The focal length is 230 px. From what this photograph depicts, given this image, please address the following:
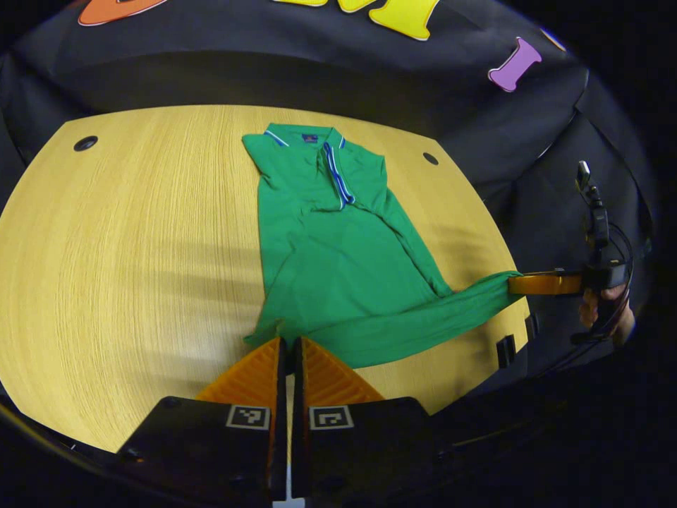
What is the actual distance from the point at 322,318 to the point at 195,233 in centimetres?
19.3

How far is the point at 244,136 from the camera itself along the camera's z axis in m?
0.336

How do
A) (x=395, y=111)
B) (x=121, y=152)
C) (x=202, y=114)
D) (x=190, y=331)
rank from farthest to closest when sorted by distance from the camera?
(x=395, y=111) → (x=202, y=114) → (x=121, y=152) → (x=190, y=331)

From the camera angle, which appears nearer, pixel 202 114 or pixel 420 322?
pixel 420 322

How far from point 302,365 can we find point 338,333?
0.444 ft

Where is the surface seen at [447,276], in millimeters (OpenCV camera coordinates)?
(194, 42, 365)

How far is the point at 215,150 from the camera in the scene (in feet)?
1.014

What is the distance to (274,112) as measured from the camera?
1.361 feet

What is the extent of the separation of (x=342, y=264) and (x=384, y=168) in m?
0.271

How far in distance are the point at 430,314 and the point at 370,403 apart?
242 millimetres

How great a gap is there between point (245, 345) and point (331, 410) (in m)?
0.173

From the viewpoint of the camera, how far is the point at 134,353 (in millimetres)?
140

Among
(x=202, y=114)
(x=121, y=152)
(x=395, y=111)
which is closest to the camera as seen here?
(x=121, y=152)

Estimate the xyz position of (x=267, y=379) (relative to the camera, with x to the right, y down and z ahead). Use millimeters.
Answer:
(-32, 71, 92)

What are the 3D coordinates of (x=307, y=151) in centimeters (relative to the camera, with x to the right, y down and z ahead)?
(-4.9, -21.8, 38.1)

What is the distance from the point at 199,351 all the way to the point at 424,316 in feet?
0.906

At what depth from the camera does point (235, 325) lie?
0.687 ft

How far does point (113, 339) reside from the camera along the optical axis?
133 mm

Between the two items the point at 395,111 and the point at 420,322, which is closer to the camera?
the point at 420,322

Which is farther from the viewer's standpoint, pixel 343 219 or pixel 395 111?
pixel 395 111

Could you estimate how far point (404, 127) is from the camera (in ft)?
1.850

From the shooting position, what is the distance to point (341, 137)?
0.437 m

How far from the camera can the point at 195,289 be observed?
207mm
